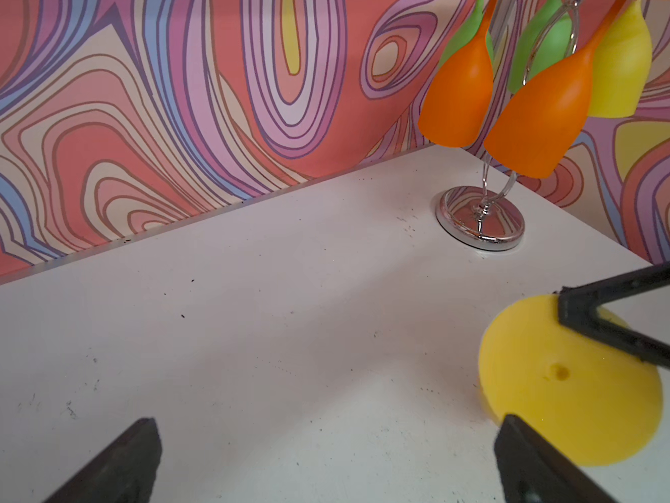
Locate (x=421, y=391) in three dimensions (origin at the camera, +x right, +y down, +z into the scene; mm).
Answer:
(95, 145, 383)

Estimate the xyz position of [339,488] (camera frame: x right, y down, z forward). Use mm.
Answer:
(3, 201, 312)

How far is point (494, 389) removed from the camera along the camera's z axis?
0.18m

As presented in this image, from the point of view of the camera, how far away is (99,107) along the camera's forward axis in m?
0.41

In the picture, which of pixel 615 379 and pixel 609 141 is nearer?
pixel 615 379

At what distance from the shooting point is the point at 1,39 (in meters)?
0.33

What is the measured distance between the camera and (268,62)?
504mm

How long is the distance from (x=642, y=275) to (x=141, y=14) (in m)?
0.51

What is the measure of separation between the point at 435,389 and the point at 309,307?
0.569 ft

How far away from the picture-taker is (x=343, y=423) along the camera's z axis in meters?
0.35

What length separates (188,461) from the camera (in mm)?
311

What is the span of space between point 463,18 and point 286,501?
0.80m

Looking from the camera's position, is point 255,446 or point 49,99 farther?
point 49,99

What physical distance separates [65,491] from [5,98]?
470 mm

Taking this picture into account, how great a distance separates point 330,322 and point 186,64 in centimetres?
37.2

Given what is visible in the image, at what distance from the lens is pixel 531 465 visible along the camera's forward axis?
0.267ft

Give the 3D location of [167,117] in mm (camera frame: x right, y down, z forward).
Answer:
(-236, -176, 465)

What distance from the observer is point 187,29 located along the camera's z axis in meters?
0.42

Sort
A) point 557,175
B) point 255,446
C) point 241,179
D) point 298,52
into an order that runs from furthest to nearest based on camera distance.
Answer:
1. point 557,175
2. point 241,179
3. point 298,52
4. point 255,446

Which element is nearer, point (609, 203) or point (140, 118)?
point (140, 118)

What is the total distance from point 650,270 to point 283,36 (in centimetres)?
50.6

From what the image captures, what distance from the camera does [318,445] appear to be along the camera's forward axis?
333 mm

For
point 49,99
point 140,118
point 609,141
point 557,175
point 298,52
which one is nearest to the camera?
point 49,99
